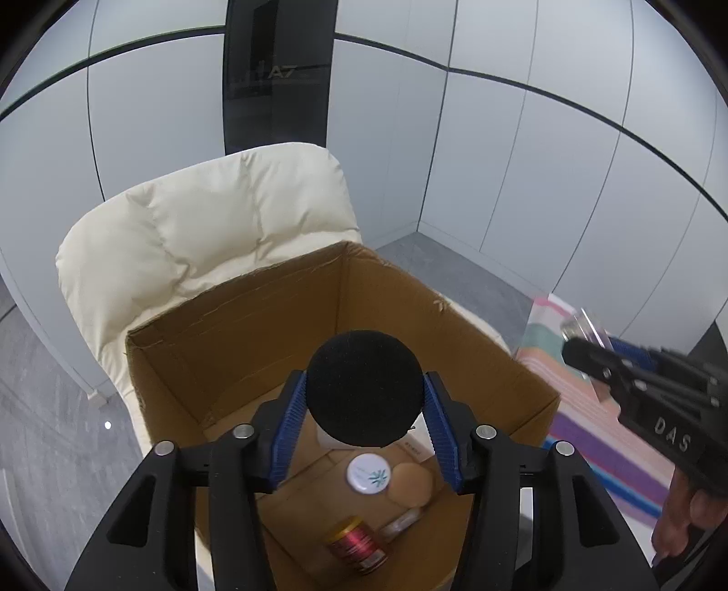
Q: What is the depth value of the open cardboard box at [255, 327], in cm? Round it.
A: It's roughly 32 centimetres from the lens.
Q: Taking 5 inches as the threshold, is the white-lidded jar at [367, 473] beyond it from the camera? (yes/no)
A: yes
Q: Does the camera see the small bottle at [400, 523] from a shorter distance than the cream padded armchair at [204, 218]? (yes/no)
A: yes
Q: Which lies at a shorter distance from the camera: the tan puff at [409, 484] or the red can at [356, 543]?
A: The red can is in front.
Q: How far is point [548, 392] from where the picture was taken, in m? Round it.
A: 0.20 metres, roughly.
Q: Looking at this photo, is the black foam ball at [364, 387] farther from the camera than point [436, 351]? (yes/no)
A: no
